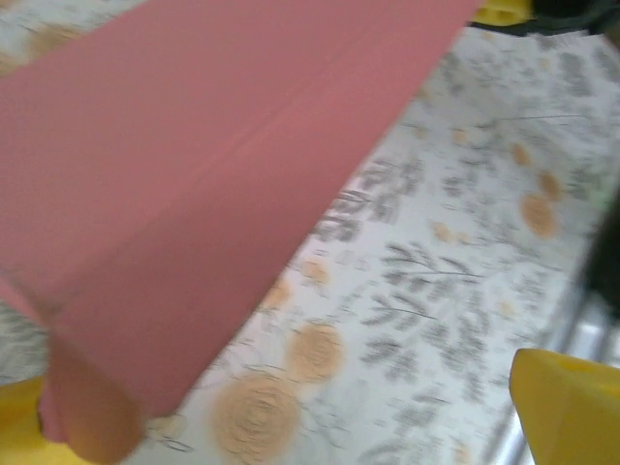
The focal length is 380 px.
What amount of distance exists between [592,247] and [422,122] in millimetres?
185

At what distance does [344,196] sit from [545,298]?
0.563 feet

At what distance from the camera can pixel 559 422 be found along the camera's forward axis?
0.249 ft

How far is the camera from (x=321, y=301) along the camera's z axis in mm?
200

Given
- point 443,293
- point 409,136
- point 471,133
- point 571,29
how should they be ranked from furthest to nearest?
point 471,133 > point 409,136 > point 443,293 > point 571,29

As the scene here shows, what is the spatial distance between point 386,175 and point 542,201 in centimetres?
15.4

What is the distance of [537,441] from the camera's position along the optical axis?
0.084 meters

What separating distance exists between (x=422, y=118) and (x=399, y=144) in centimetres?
3.8

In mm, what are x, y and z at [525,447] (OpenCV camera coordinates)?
(126, 127, 222)

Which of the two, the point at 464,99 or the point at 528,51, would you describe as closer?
the point at 464,99

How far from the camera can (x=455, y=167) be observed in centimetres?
28.0

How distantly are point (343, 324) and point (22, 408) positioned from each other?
14.9 cm

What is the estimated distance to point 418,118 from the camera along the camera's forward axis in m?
0.280

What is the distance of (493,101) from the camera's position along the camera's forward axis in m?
0.329

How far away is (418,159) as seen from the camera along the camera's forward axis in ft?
0.874

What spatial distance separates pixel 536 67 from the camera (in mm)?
381

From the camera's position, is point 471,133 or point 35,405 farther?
point 471,133

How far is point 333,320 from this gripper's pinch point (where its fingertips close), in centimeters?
10.7

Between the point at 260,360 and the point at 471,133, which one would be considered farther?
the point at 471,133

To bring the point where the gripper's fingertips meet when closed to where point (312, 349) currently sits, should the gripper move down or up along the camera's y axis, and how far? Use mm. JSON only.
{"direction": "down", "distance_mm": 24}

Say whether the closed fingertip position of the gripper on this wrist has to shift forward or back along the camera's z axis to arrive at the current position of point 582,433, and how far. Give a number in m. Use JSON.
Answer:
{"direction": "back", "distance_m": 0.024}

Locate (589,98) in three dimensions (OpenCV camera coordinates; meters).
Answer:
(0.301, -0.147, 0.406)

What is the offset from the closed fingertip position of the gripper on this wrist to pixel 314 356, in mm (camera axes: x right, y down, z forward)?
(-1, 27, 96)

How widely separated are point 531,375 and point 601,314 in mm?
273

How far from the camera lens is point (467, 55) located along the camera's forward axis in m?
0.337

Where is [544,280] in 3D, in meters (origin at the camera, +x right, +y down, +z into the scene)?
(0.172, 0.035, 0.278)

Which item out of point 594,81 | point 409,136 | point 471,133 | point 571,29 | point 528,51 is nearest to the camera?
point 571,29
